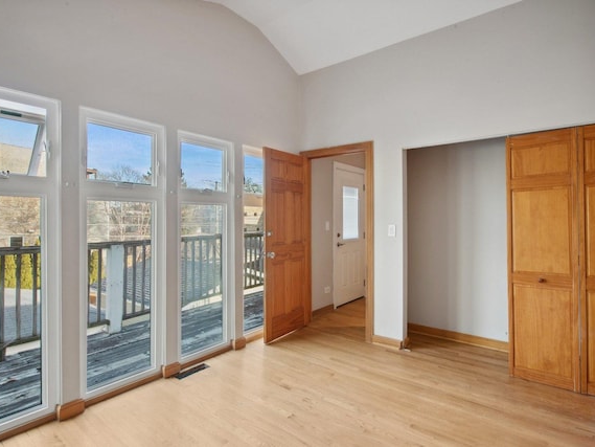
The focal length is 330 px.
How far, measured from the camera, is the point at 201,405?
7.71ft

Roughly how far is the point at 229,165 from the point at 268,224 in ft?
2.44

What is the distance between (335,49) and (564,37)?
2049 millimetres

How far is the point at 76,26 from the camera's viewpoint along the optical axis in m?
2.20

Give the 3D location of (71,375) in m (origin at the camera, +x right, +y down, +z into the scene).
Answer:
(-1.56, 1.05, 2.20)

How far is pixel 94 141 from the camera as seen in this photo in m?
2.40

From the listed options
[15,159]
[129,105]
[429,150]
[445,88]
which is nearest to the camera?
[15,159]

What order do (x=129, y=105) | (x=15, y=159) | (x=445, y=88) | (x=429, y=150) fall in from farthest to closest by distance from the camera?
(x=429, y=150)
(x=445, y=88)
(x=129, y=105)
(x=15, y=159)

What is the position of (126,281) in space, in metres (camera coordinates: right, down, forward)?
(-1.44, 0.48, 2.69)

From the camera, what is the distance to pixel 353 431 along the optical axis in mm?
2095

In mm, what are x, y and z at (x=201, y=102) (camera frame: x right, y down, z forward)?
(-909, -1141, 3035)

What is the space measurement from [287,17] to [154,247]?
2.73 m

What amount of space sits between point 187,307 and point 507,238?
2.99 m

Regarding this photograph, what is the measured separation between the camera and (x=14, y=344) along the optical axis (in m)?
2.15

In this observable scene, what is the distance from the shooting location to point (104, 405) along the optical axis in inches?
91.5

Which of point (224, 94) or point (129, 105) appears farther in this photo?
point (224, 94)

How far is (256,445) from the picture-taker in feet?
6.41

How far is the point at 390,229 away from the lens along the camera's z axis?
3494mm

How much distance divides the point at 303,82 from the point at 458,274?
2.98 meters

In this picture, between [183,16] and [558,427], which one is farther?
[183,16]

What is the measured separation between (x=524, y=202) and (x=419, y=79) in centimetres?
154

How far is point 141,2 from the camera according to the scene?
8.43 feet

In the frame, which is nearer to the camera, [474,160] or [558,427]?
[558,427]
